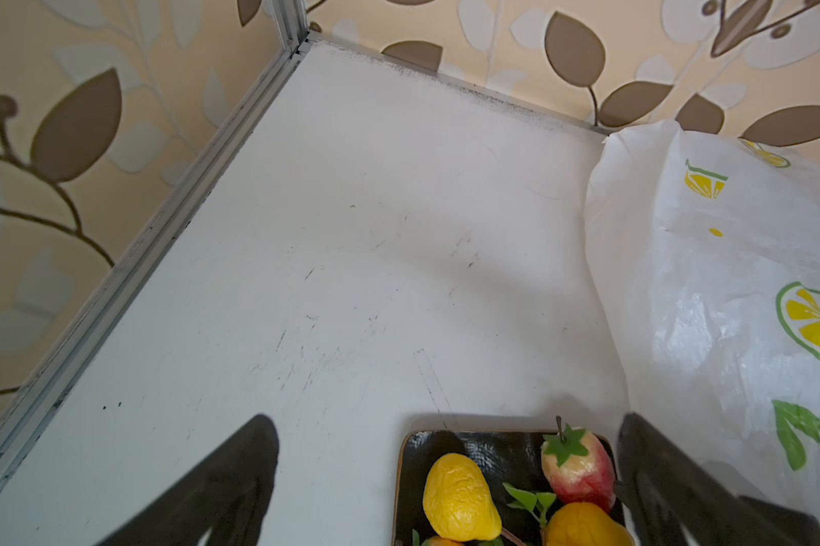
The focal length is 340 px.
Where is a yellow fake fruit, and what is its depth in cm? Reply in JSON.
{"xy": [458, 506], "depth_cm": 25.5}
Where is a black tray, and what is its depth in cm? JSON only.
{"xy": [506, 453], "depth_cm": 31.5}
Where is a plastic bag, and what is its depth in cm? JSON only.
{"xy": [767, 286], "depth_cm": 29.8}
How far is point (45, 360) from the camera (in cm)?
34.0
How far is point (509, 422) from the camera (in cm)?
34.1
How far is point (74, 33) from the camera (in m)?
0.291
